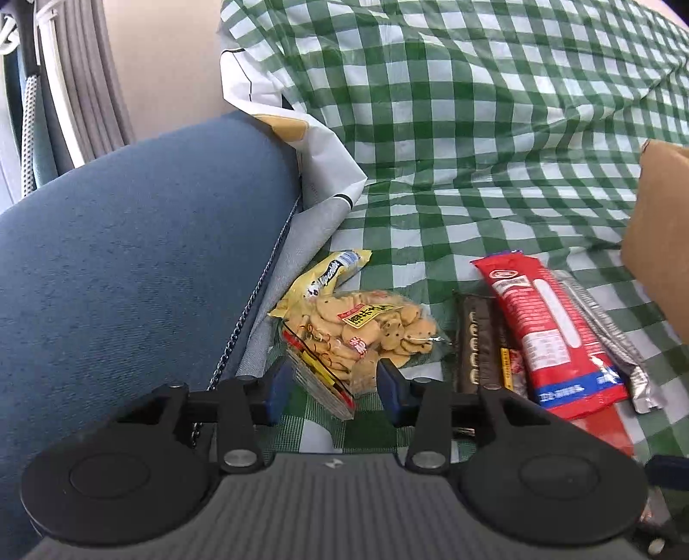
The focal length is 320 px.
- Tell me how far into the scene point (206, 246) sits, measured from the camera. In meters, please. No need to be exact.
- 0.18 m
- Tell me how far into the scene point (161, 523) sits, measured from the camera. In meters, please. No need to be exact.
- 0.04 m
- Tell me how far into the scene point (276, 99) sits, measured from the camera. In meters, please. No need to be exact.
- 0.34 m
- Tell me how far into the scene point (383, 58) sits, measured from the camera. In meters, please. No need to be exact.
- 0.35 m
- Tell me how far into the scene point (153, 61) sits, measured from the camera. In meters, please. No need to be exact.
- 0.53 m
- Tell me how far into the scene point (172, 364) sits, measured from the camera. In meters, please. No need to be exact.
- 0.14 m
